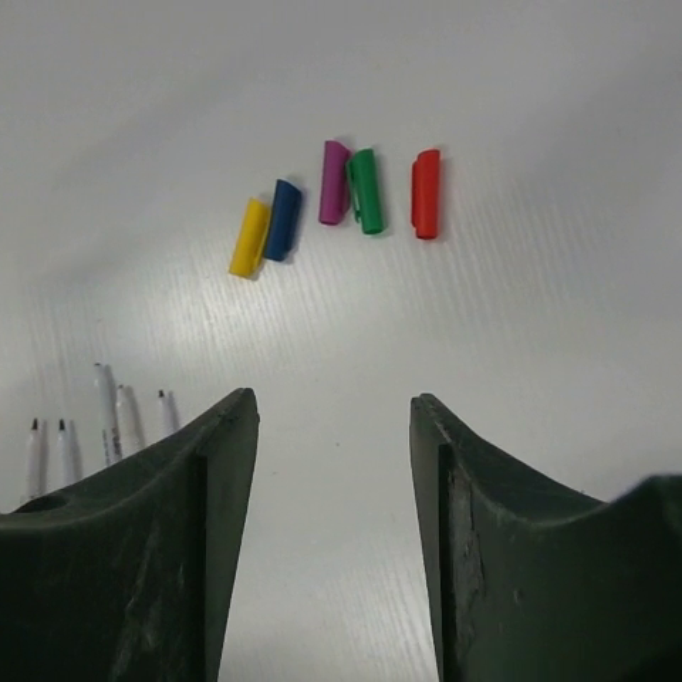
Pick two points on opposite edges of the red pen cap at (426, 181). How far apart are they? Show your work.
Actual size ≈ 4.2 cm
Edge pixels: (426, 151), (426, 239)
Size in the image = 239 − 151 = 88 px
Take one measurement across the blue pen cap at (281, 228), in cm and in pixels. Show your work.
Actual size ≈ 4.0 cm
Edge pixels: (276, 261), (290, 184)
Size in the image = √((290 − 276)² + (261 − 184)²) = 78 px
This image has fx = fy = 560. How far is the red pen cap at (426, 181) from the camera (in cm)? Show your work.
Depth = focal length × actual size ÷ size in the image = 560 × 4.2 ÷ 88 = 26.7 cm
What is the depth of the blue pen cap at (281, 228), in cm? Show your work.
Depth = focal length × actual size ÷ size in the image = 560 × 4.0 ÷ 78 = 28.7 cm
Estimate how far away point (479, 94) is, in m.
0.269
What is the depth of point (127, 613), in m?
0.068
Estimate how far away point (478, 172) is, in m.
0.267
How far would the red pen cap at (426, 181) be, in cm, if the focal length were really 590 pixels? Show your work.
Depth = focal length × actual size ÷ size in the image = 590 × 4.2 ÷ 88 = 28.2 cm
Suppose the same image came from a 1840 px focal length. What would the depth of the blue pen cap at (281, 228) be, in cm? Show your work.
Depth = focal length × actual size ÷ size in the image = 1840 × 4.0 ÷ 78 = 94.4 cm
